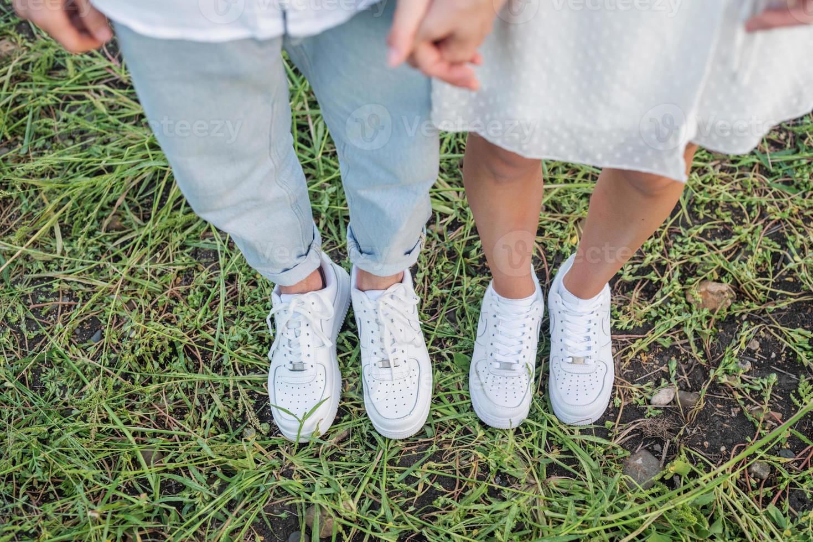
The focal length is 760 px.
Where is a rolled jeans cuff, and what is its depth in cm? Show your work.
Pixel: (384, 259)
Edge pixels: (348, 254), (419, 254)
Apparent span = 419 - 348 = 71 px
Physical span ≈ 10.3 cm
Distance = focal length × physical span / apparent span = 760 × 10.3 / 71 = 110.3 cm
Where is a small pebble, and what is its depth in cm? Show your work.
Pixel: (711, 295)
Edge pixels: (686, 296), (736, 295)
Apparent span = √((736 - 686)² + (296 - 295)²) = 50 px
Physical span ≈ 8.3 cm
Distance = focal length × physical span / apparent span = 760 × 8.3 / 50 = 126.2 cm
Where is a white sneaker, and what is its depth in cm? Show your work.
Pixel: (306, 355)
Edge pixels: (295, 441), (322, 253)
Apparent span = √((322 - 295)² + (441 - 253)²) = 190 px
Physical span ≈ 29.6 cm
Distance = focal length × physical span / apparent span = 760 × 29.6 / 190 = 118.4 cm
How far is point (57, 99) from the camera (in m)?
1.525
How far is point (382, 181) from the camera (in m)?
0.935
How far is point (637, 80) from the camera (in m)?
0.785
